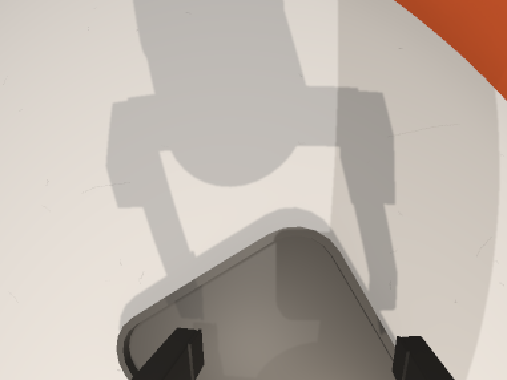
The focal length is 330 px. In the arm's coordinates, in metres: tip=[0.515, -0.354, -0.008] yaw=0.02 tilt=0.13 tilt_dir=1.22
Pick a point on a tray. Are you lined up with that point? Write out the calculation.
Tray: pixel (276, 363)
Where the gripper would land: (296, 338)
Offset right in the image ~ -0.010 m
Offset up in the image ~ -0.014 m
Image right, in the arm's axes = (cos(yaw), sin(yaw)) = (cos(0.02), sin(0.02)) = (1.000, 0.020)
Image up, in the arm's axes = (-sin(yaw), cos(yaw)) = (-0.020, 1.000)
Move = offset right * image right + offset up * image up = -0.010 * (1.000, 0.020) + (-0.014) * (-0.020, 1.000) = (-0.010, -0.014) m
Goal = tip + move = (0.515, -0.354) + (-0.010, -0.014) = (0.505, -0.368) m
Length of the move = sqrt((-0.010)**2 + (-0.014)**2) = 0.017 m
Lined up (within 0.02 m)? 0.017 < 0.02, so yes
